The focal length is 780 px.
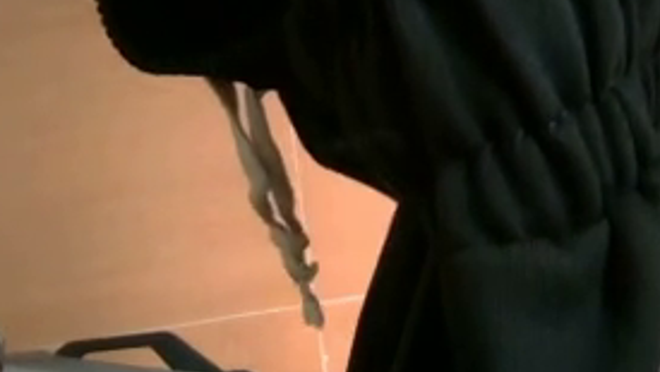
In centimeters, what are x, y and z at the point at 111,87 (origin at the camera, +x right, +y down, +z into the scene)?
(-40.7, -18.2, 158.0)

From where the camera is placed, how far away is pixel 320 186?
142.4 centimetres

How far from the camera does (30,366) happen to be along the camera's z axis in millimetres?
1031

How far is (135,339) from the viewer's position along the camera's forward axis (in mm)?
1050

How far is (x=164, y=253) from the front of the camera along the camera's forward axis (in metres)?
1.377

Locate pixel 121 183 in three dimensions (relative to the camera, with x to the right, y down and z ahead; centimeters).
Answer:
(-36.6, 0.0, 146.2)

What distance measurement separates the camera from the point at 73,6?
1702mm

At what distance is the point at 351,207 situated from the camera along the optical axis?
140.5 cm

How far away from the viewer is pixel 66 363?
40.54 inches

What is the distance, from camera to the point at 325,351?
126.4cm

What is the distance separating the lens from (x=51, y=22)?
5.521ft
